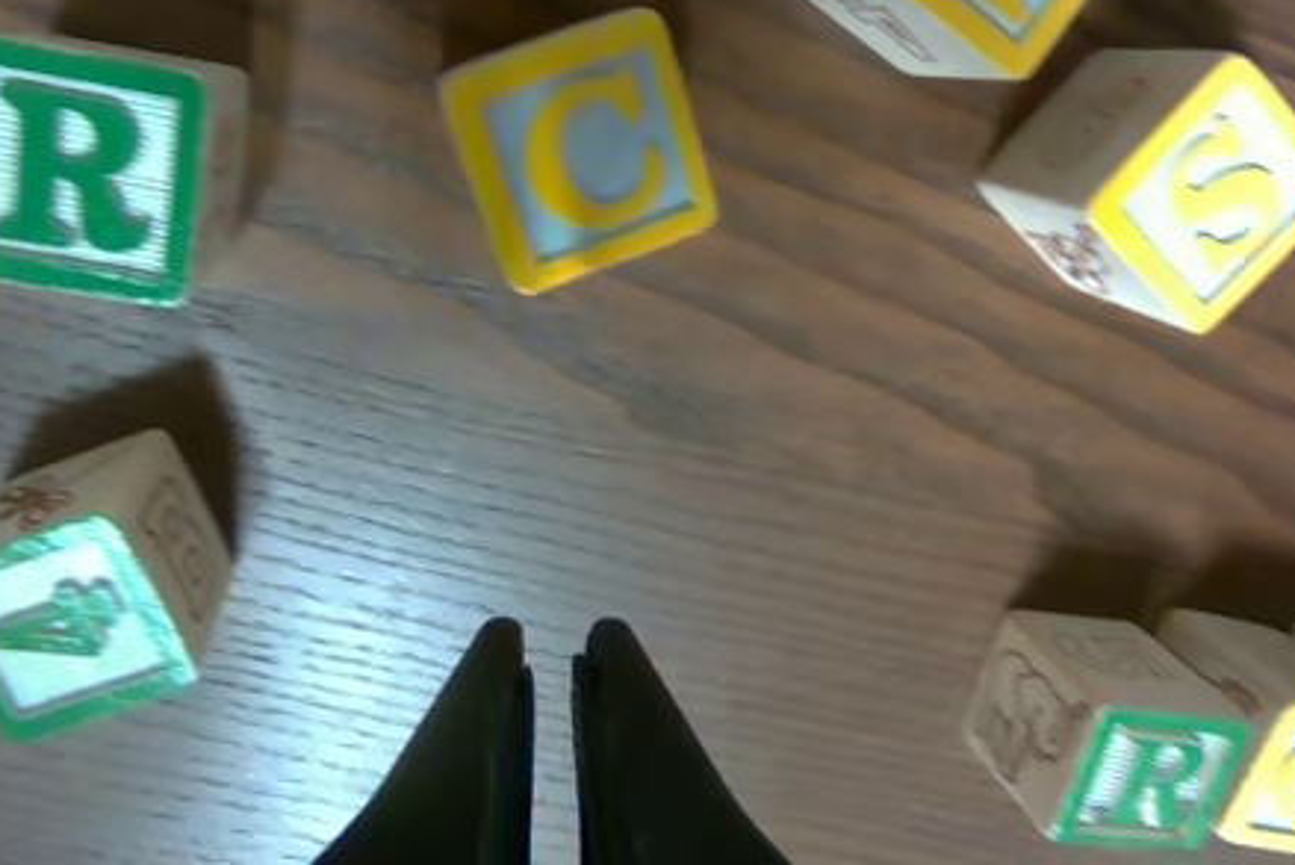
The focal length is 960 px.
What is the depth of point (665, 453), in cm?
16.9
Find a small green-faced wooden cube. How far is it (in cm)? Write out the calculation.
Pixel: (87, 125)
Endpoints: (70, 292), (104, 49)
Apparent span = sqrt((104 - 70)^2 + (292 - 49)^2) = 245 px
True span ≈ 3.0 cm
Depth = focal length * true span / apparent span = 960 * 3.0 / 245 = 11.8 cm
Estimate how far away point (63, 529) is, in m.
0.130
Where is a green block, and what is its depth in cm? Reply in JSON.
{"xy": [1163, 760], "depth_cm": 16.4}
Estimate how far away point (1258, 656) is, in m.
0.177
